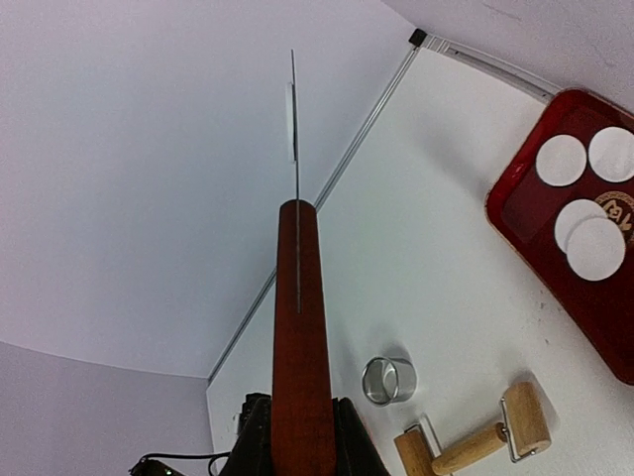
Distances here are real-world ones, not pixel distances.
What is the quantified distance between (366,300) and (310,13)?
446mm

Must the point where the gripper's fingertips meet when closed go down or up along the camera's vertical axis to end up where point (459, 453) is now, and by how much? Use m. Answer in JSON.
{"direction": "down", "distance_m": 0.153}

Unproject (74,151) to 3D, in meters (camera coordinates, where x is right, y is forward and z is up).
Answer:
(-0.408, 0.484, 0.152)

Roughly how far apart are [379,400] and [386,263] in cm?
18.1

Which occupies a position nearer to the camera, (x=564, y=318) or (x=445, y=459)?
(x=564, y=318)

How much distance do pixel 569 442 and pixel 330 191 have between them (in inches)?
21.64

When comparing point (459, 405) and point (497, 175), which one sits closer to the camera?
point (459, 405)

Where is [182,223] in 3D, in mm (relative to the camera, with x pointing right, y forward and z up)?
(-252, 647, 30)

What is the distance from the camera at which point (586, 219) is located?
0.752ft

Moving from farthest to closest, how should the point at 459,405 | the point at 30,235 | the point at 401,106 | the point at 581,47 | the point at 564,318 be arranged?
the point at 30,235 > the point at 401,106 > the point at 459,405 > the point at 564,318 > the point at 581,47

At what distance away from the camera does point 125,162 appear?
1.738 ft

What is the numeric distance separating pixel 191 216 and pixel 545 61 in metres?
0.62

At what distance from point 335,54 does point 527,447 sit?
1.891 ft

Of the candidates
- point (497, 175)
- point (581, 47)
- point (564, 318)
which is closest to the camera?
point (581, 47)

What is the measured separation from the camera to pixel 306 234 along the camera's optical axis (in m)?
0.12

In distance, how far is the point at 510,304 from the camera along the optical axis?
289 millimetres

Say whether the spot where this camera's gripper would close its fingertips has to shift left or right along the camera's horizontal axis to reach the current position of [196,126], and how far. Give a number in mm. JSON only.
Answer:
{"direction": "left", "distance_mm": 191}

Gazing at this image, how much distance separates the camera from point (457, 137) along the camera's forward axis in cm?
39.1

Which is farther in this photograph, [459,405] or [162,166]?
[162,166]

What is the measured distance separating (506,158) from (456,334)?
7.85 inches

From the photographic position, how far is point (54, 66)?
383mm

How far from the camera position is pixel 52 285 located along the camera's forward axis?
645 millimetres

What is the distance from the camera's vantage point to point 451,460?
0.861 ft

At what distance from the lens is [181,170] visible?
57.3 cm

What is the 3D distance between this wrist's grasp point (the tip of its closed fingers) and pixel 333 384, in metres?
0.43

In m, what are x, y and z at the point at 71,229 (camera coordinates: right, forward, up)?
(-0.482, 0.577, 0.019)

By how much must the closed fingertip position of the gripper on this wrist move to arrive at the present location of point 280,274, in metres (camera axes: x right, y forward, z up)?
(-0.012, 0.016, 0.040)
